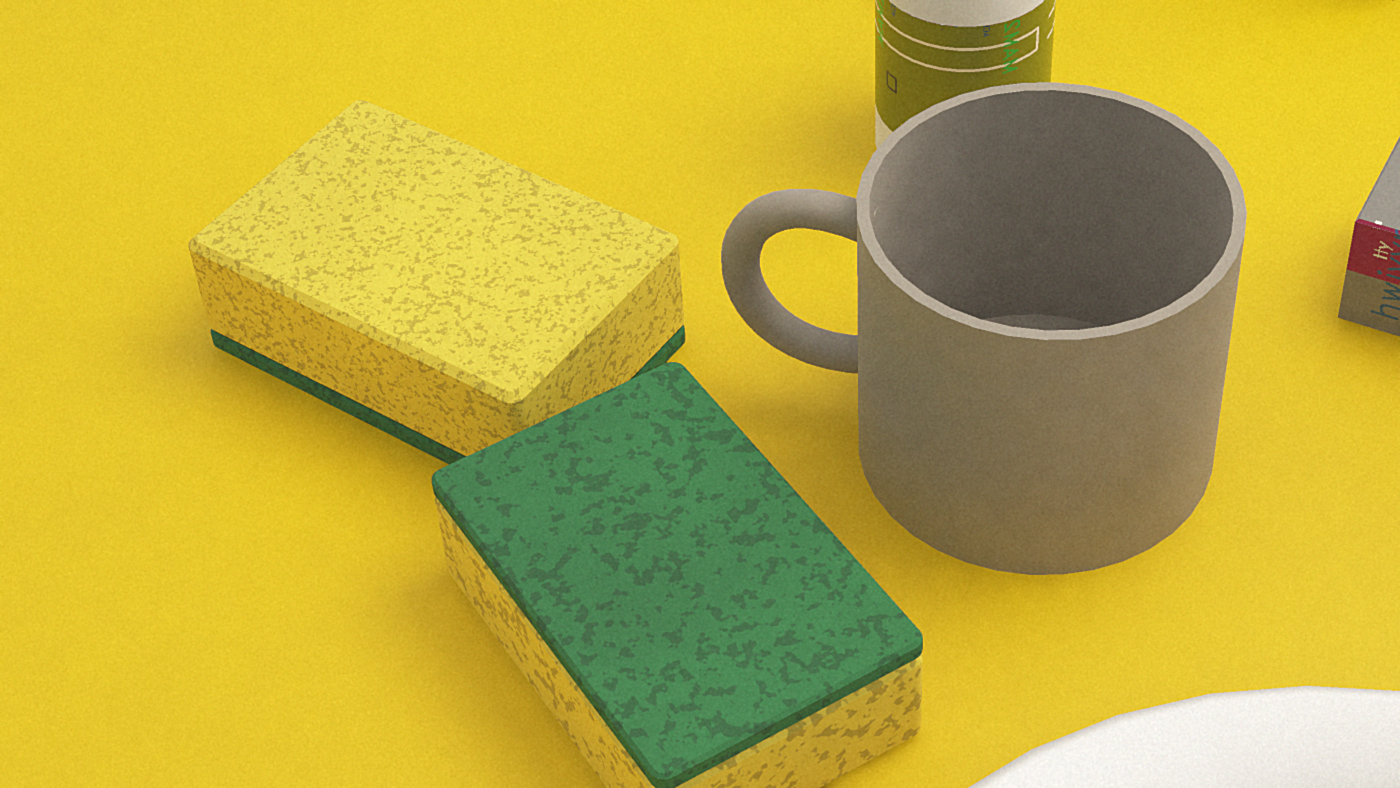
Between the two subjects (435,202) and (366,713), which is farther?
(435,202)

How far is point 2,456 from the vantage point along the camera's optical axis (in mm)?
675

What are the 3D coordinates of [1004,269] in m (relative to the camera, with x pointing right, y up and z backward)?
(0.080, 0.033, -0.675)

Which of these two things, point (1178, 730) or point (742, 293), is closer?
point (1178, 730)

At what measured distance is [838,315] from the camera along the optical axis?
69.6 centimetres

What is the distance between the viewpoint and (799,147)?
746mm

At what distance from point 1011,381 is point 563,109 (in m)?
0.227

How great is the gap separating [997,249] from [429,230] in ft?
0.485

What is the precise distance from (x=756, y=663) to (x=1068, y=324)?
16.3 cm

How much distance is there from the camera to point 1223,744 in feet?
1.859

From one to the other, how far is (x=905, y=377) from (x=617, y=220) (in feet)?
0.342

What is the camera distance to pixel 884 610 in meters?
0.578

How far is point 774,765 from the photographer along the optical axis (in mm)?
570

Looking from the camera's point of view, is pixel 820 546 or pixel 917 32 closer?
pixel 820 546

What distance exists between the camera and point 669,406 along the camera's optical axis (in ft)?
2.054

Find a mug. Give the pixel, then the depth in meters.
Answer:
[1029, 253], 0.671 meters

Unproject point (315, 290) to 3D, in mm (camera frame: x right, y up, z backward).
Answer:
(-98, 26, -657)

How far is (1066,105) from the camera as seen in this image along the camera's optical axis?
635mm
